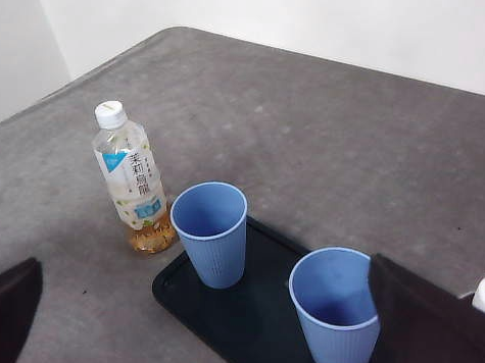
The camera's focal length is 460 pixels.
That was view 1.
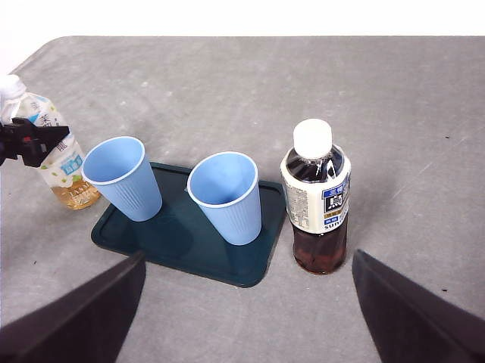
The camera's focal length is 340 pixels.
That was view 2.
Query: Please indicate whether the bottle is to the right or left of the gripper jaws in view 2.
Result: Right.
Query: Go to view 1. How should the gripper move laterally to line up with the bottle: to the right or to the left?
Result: Left.
